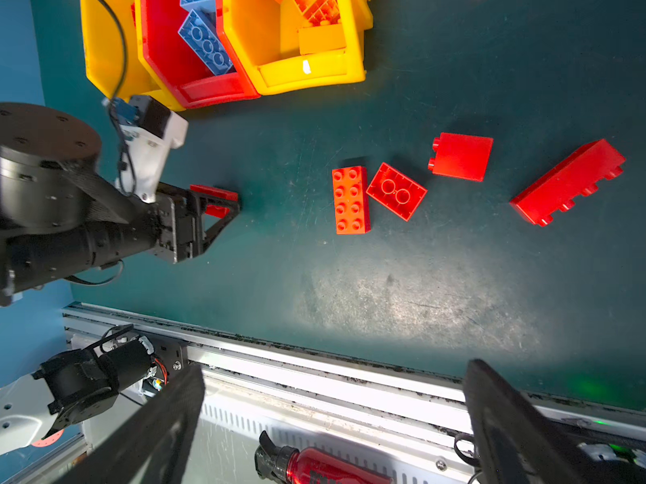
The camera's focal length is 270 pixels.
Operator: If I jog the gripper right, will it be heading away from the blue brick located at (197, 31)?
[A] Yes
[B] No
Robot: A
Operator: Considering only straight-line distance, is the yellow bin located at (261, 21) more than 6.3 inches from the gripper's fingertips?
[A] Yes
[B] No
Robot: A
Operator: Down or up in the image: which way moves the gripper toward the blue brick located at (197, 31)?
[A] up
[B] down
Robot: A
